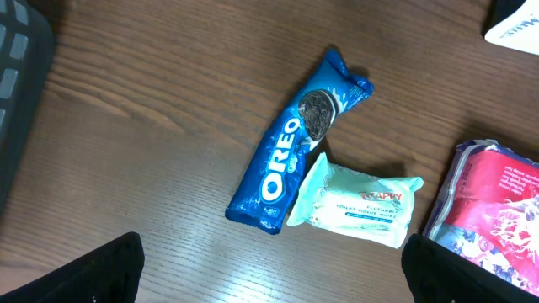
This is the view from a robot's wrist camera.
Along where the gripper points, the separation between its tips and the blue Oreo pack @ <335, 89> is 19.1 cm.
Along where the gripper points, the separation between its tips and the pale green tissue pack @ <352, 203> is 14.2 cm.
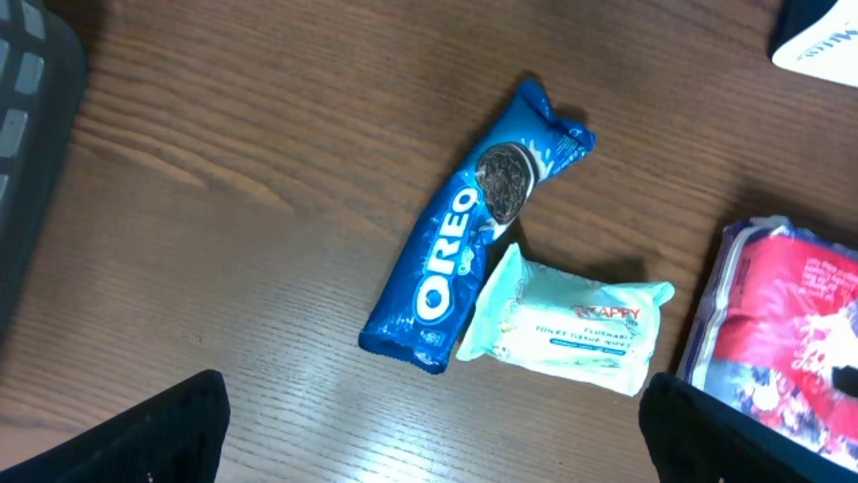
Along where the gripper points, the separation between its tips and the blue Oreo pack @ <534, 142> is 19.1 cm.
Along where the gripper points, the separation between its tips and the packet @ <561, 324> is 14.2 cm.
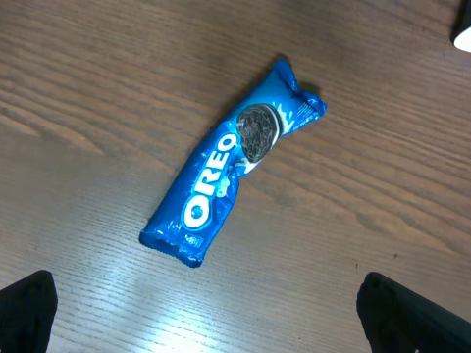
Along where the gripper points, the separation between its tips and the blue Oreo biscuit wrapper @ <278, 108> is 18.9 cm.
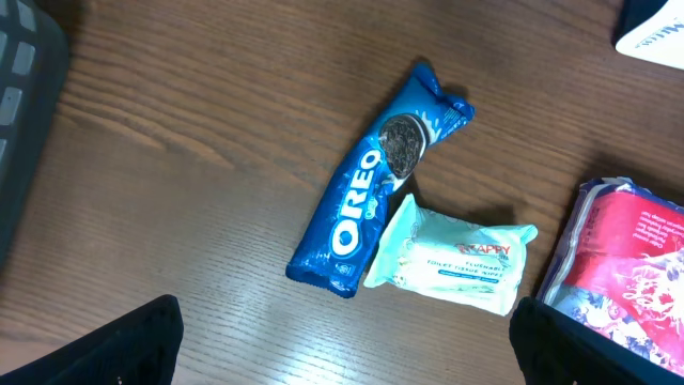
Along where the gripper points, the separation between its tips and the blue Oreo pack @ <425, 112> is 19.1 cm.
